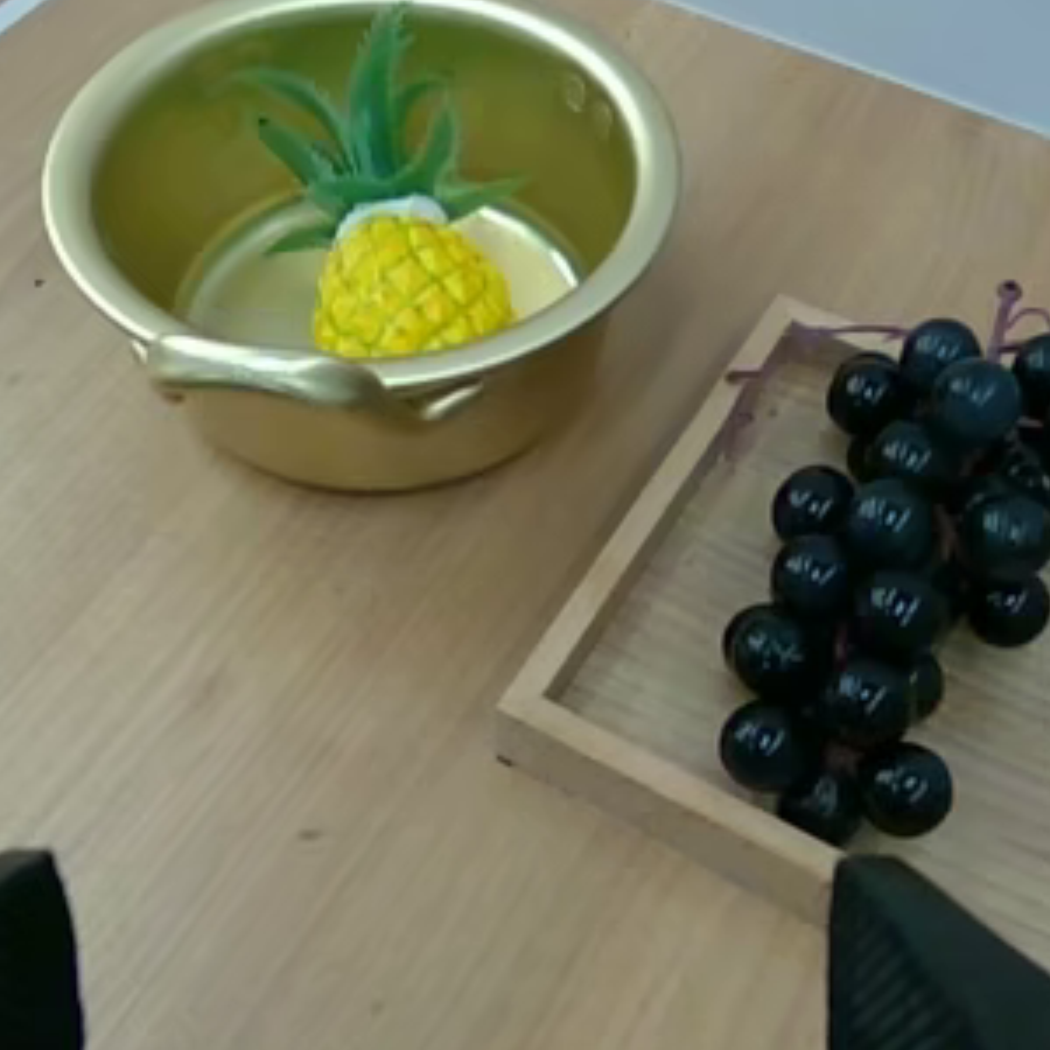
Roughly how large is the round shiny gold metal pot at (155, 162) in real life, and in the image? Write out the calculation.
True size: about 15.7 cm
Opposite edges: (222, 4), (552, 426)
Size in pixels = sqrt((552 - 222)^2 + (426 - 4)^2) = 536 px
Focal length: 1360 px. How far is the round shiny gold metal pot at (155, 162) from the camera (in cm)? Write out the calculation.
Distance from the camera = focal length * true size / size in pixels = 1360 * 15.7 / 536 = 39.8 cm
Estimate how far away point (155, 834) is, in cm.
32.3
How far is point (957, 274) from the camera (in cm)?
44.6
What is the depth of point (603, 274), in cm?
33.7
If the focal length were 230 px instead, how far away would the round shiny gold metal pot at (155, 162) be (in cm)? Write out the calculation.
Distance from the camera = focal length * true size / size in pixels = 230 * 15.7 / 536 = 6.7 cm
